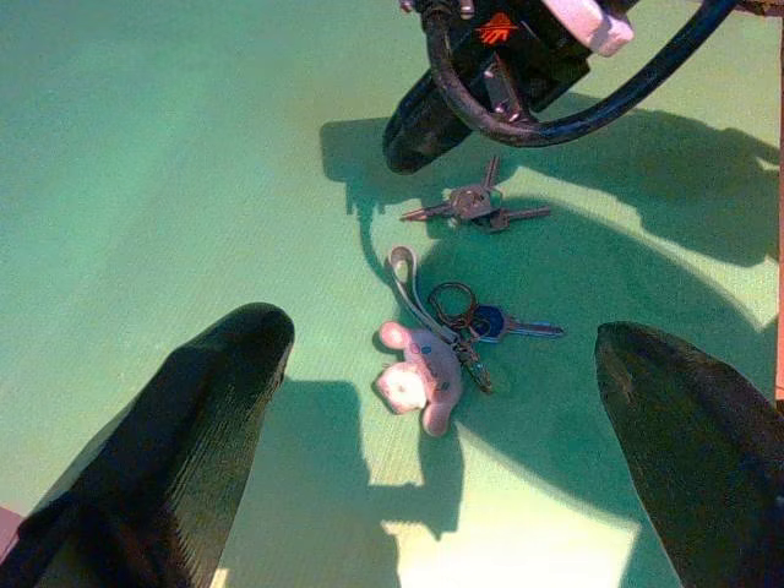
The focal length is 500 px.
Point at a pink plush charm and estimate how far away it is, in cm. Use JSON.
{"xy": [425, 380], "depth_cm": 21.8}
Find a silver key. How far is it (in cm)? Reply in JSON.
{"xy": [491, 324], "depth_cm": 23.8}
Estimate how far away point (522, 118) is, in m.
0.158
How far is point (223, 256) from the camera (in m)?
0.270
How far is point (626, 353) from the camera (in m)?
0.092
